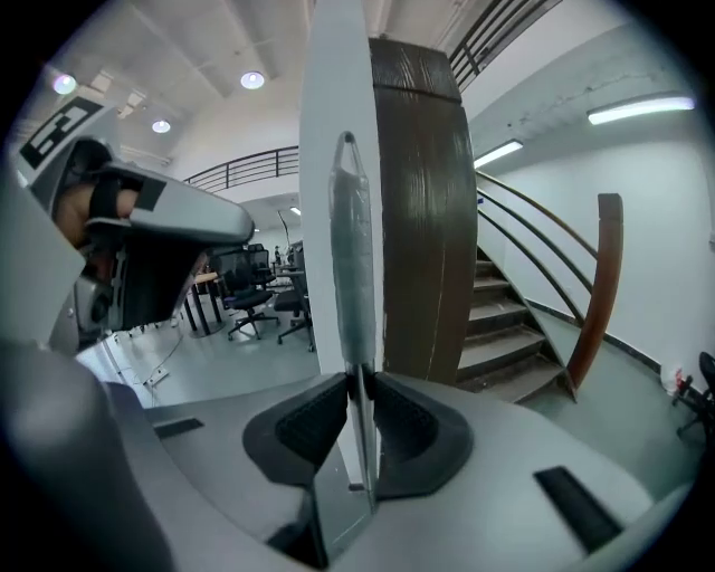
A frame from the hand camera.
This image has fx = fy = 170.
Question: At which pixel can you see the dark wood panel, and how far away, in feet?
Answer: <419, 225>, 0.6 ft

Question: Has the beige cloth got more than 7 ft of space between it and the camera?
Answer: No beige cloth visible

